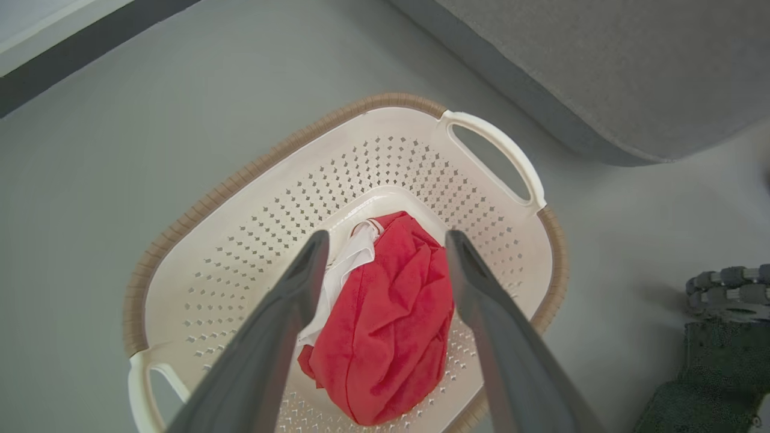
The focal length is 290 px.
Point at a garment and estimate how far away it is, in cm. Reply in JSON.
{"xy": [375, 359], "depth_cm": 23.0}
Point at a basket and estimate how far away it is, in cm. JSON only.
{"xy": [378, 161], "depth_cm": 31.6}
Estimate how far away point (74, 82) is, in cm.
36.2
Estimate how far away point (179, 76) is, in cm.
38.8
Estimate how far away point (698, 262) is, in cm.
41.7
